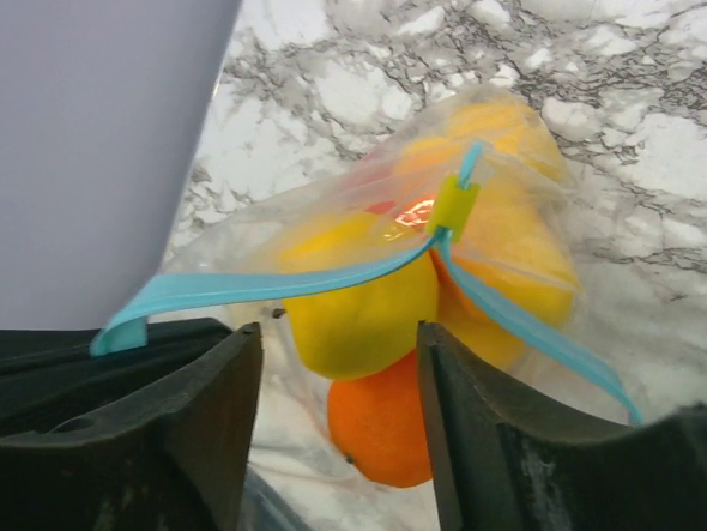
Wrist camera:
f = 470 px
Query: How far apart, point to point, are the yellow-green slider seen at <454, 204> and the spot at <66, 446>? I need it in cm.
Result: They're about 15.9 cm apart.
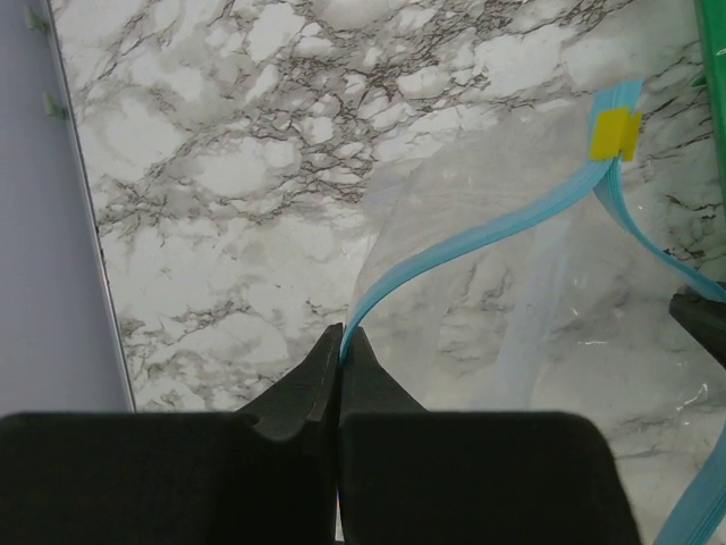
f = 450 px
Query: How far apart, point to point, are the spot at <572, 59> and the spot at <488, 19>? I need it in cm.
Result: They're about 6.5 cm apart.
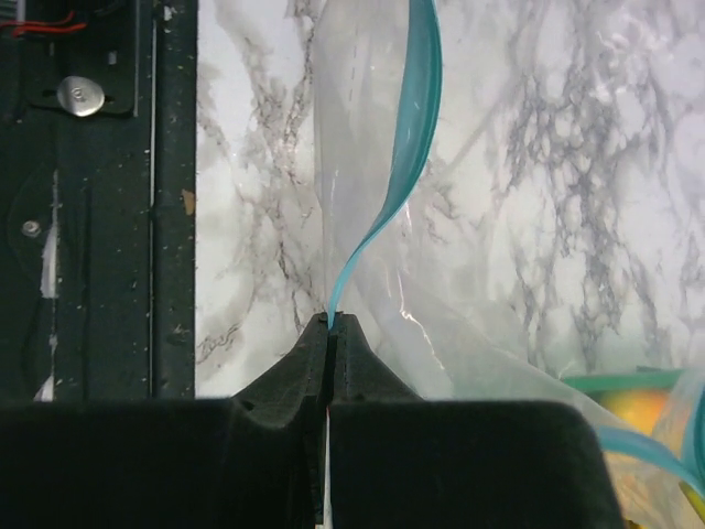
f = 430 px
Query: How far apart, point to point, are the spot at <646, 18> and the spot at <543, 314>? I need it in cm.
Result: They're about 37.5 cm apart.
